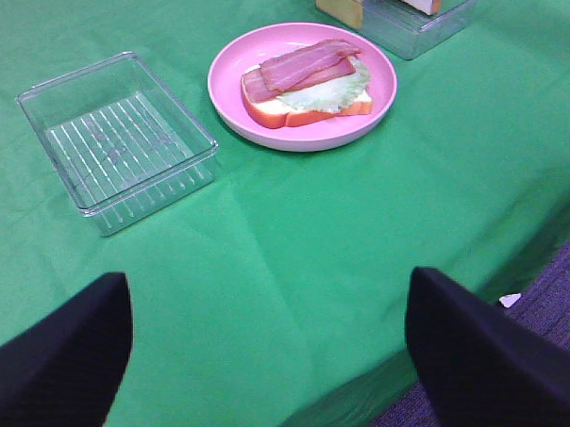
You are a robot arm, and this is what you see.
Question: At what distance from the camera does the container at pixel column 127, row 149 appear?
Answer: 0.496 m

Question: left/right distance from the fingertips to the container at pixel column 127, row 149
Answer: left by 0.143 m

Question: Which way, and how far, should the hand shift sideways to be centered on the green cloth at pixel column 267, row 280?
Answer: right by 0.004 m

